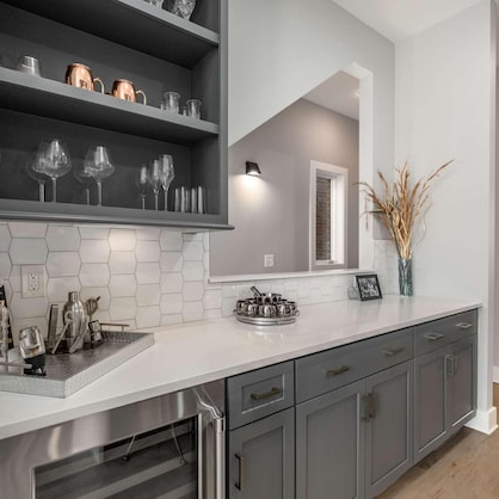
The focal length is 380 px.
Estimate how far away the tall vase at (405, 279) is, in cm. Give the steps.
Edge pixels: (405, 258), (406, 296)
Actual size ≈ 28.3 cm
Size in the image = √((406 − 405)² + (296 − 258)²) = 38 px
Distance from the camera = focal length × actual size / size in the image = 380 × 28.3 / 38 = 283.0 cm
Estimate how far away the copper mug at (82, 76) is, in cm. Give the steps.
Edge pixels: (65, 75), (104, 85)
Actual size ≈ 14.4 cm
Size in the image = √((104 − 65)² + (85 − 75)²) = 40 px
Distance from the camera = focal length × actual size / size in the image = 380 × 14.4 / 40 = 136.8 cm
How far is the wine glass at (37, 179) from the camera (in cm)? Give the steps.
Edge pixels: (27, 160), (45, 201)
Actual size ≈ 15.7 cm
Size in the image = √((45 − 27)² + (201 − 160)²) = 45 px
Distance from the camera = focal length × actual size / size in the image = 380 × 15.7 / 45 = 132.6 cm
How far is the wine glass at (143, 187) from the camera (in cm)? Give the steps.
Edge pixels: (143, 165), (142, 209)
Actual size ≈ 18.4 cm
Size in the image = √((143 − 142)² + (209 − 165)²) = 44 px
Distance from the camera = focal length × actual size / size in the image = 380 × 18.4 / 44 = 158.9 cm
